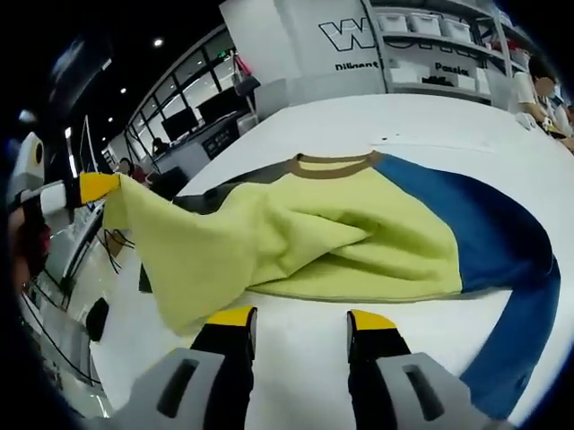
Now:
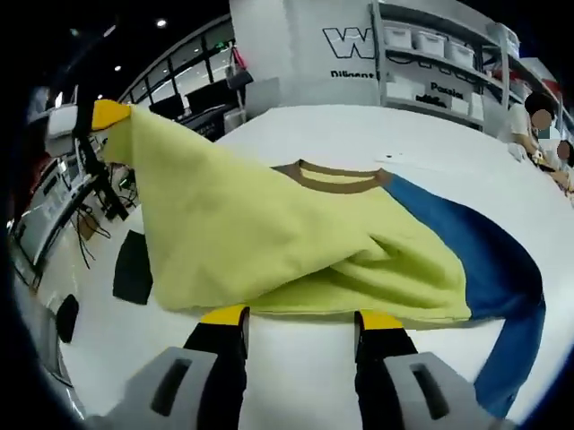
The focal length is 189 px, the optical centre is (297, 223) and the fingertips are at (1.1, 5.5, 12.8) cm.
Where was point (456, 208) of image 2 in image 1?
[450, 177]
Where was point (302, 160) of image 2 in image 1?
[301, 154]
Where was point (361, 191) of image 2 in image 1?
[352, 173]
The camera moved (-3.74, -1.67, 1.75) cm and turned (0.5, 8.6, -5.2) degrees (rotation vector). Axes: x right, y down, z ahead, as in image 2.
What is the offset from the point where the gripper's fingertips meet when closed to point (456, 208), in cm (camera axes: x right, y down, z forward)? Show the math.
Same point in image 1: (450, 177)
Lens distortion: too large to triangulate
Depth ≈ 17.4 cm
Right of the camera ≈ 19.9 cm
Down from the camera ≈ -1.9 cm
Offset = (right, down, depth) - fingertips = (19.9, -1.9, 17.4) - (1.1, 5.5, 12.8) = (18.8, -7.4, 4.6) cm
Between the fingers? no
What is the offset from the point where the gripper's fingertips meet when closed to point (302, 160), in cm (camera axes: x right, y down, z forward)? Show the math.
Same point in image 1: (301, 154)
Lens distortion: small
Without the rotation = (301, 154) rotated by (-0.5, -8.6, 5.2) degrees = (279, 155)
Shift in x = 279 - 302 = -23 px
Pixels from centre = 279 - 297 = -18 px
Depth = (focal length · move right - pixels from centre · move ahead) / shift = (189 · (-3.74) - (-18) · 1.75) / (-23) = (-706.86 - (-31.5)) / (-23) = -675.36 / (-23) = 29.4 cm
Right of the camera ≈ 0.8 cm
Down from the camera ≈ -10.2 cm
Offset = (right, down, depth) - fingertips = (0.8, -10.2, 29.4) - (1.1, 5.5, 12.8) = (-0.3, -15.7, 16.6) cm
Between the fingers? no
